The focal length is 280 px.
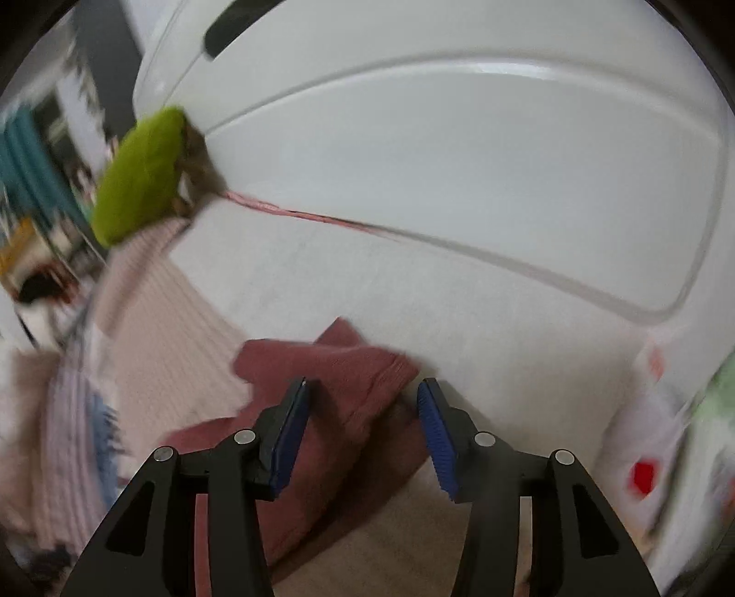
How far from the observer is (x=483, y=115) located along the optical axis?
0.462ft

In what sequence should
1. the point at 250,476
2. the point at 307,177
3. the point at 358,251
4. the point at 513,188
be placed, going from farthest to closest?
the point at 307,177
the point at 358,251
the point at 513,188
the point at 250,476

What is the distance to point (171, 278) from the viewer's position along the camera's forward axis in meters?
0.36

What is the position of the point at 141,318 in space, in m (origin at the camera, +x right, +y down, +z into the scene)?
(-0.341, 0.009, 0.341)

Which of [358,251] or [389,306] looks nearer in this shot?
[389,306]

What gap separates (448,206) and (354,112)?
0.387 ft

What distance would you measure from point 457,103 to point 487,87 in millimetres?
27

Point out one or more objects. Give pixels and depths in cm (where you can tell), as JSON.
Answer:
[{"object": "white headboard", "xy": [459, 183], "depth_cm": 19.6}, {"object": "red pants", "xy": [331, 376]}]

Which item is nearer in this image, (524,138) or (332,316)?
(524,138)

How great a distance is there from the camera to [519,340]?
0.16m

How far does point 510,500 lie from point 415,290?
171 mm

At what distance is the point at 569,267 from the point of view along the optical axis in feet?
0.56

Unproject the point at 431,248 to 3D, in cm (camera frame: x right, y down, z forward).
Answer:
(5.9, -5.4, 23.1)

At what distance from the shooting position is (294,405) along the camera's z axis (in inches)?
3.87

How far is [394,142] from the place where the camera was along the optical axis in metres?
0.20

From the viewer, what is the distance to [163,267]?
37.9cm

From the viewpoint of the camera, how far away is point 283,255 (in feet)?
0.99

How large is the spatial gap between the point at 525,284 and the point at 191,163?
528mm
